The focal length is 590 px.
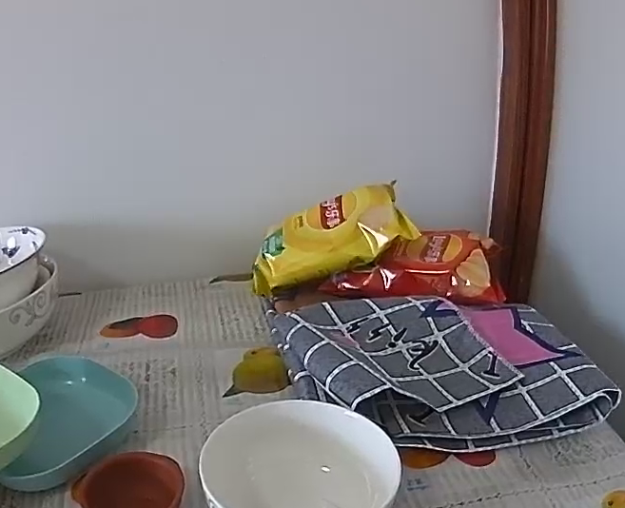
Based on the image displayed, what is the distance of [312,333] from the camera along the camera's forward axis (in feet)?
1.617

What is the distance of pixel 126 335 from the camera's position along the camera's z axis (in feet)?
1.952

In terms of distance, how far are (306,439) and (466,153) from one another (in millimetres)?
537

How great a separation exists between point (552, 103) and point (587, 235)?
183 millimetres

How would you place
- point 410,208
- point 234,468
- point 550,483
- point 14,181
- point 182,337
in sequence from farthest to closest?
point 410,208 → point 14,181 → point 182,337 → point 550,483 → point 234,468

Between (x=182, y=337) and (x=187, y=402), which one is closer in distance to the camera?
(x=187, y=402)

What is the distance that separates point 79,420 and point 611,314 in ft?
1.954

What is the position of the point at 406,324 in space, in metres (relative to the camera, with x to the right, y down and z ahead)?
(0.086, 0.063, 0.533)

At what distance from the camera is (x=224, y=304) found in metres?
0.663

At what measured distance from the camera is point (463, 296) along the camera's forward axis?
59.6cm

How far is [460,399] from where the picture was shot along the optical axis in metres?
0.453

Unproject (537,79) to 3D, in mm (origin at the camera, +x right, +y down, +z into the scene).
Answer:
(296, -247, 724)

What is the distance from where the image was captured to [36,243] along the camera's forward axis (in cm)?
61.2

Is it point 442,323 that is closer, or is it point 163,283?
point 442,323

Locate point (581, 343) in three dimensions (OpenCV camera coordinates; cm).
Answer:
(35.0, 9.7, 70.0)

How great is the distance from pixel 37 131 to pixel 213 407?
41.3 cm

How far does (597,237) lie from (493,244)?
142 mm

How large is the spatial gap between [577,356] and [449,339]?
122mm

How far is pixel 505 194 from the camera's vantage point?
79.4cm

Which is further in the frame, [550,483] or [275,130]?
[275,130]

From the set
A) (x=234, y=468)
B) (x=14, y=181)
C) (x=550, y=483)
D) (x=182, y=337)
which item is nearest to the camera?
(x=234, y=468)

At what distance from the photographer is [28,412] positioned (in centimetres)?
39.0

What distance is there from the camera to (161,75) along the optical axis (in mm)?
667
